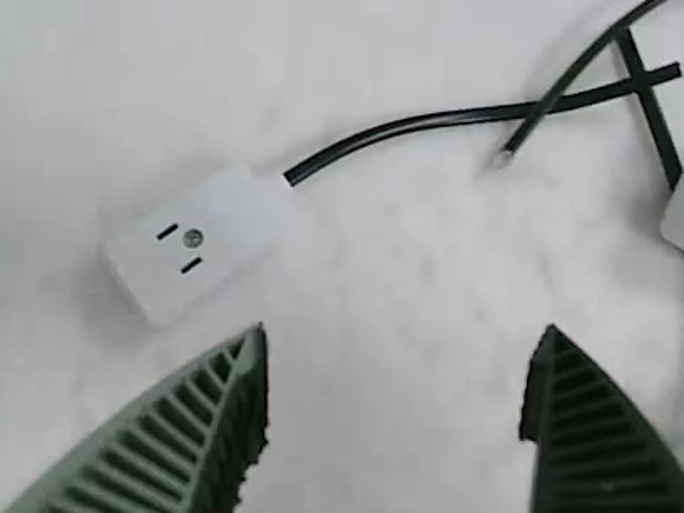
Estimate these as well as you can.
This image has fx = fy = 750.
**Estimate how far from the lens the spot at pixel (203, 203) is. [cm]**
Around 22.1 cm.

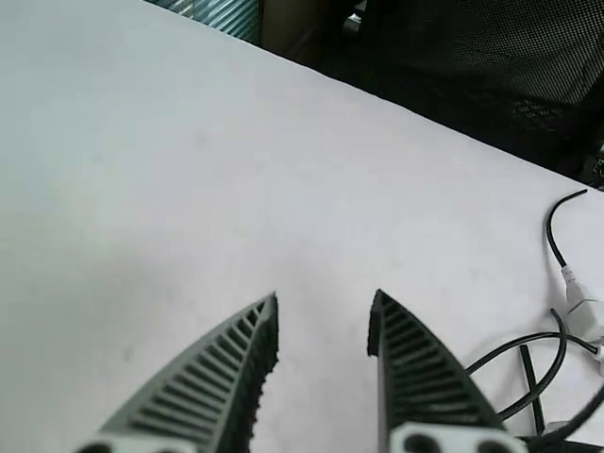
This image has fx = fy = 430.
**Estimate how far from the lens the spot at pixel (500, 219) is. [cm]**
Around 39.1 cm.

